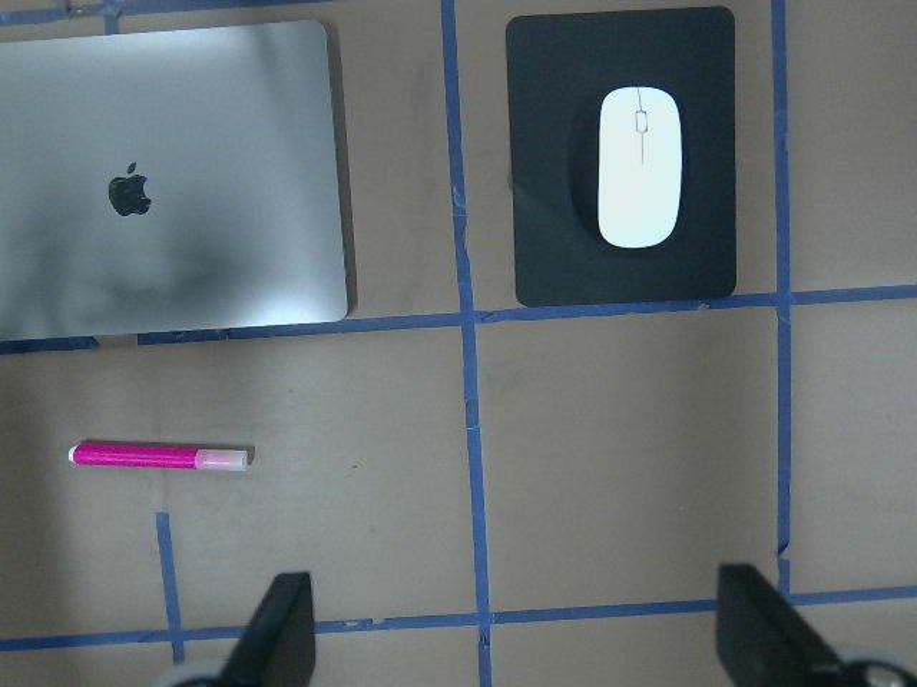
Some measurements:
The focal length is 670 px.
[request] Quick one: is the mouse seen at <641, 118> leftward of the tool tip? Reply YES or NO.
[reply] NO.
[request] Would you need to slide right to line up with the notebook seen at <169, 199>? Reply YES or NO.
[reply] NO.
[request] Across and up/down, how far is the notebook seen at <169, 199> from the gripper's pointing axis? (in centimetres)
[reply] Left 22.7 cm; up 12.6 cm.
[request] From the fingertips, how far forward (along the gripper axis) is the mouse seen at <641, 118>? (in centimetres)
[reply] 32.8 cm.
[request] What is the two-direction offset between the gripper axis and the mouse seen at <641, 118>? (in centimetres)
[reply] Right 11.3 cm; up 18.1 cm.
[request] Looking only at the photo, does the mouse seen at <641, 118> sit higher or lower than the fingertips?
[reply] Higher.
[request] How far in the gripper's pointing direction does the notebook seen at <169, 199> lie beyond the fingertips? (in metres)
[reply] 0.343 m.
